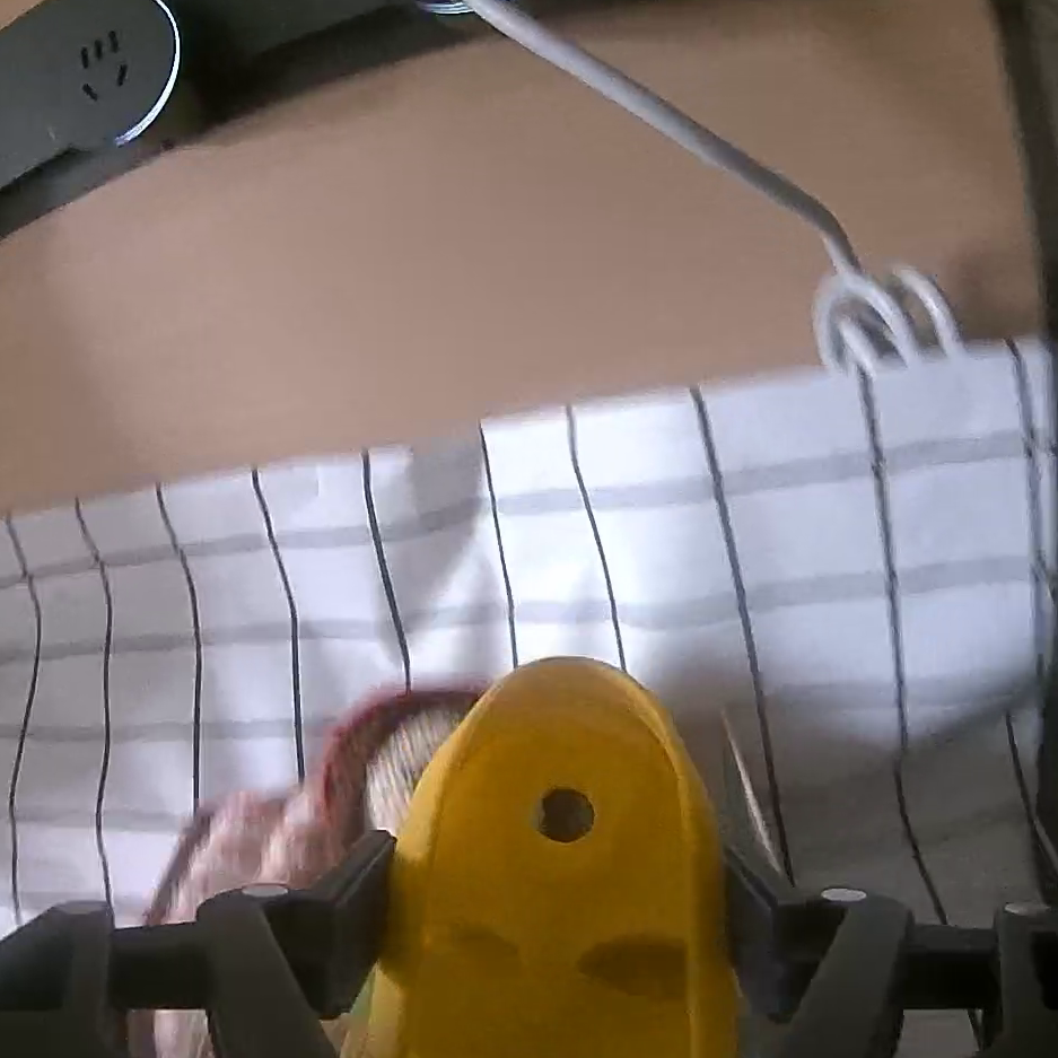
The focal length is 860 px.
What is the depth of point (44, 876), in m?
0.33
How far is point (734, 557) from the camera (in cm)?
26.4
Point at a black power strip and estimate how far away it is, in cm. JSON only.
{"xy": [10, 156], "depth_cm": 23.9}
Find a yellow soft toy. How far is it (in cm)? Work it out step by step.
Position in the image: (558, 912)
Edge pixels: (391, 885), (725, 880)
Size in the image = √((725 - 391)² + (885 - 880)²) = 334 px
Actual size ≈ 4.7 cm
Distance = focal length · actual size / size in the image = 860 · 4.7 / 334 = 12.1 cm
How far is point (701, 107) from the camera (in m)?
0.24
